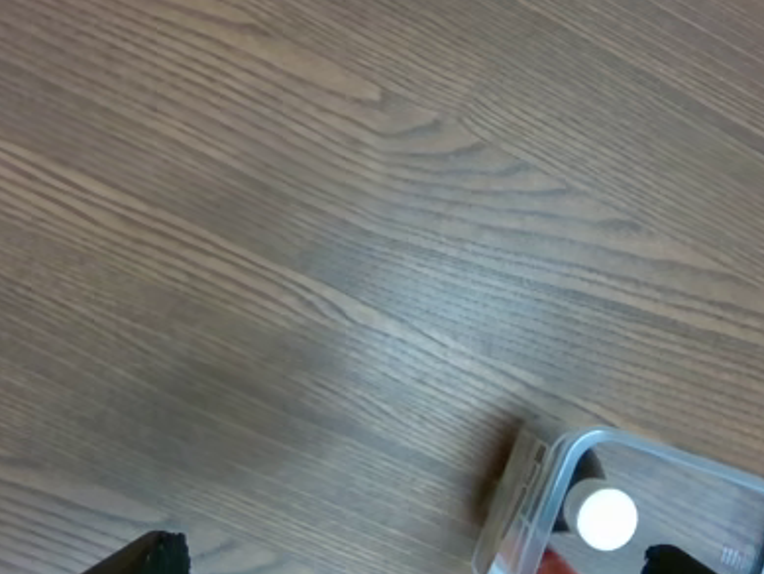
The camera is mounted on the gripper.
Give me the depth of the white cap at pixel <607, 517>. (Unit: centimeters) The camera is 29.7cm from the white cap at pixel <607, 517>.
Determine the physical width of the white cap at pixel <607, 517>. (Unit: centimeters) 2.9cm or so.
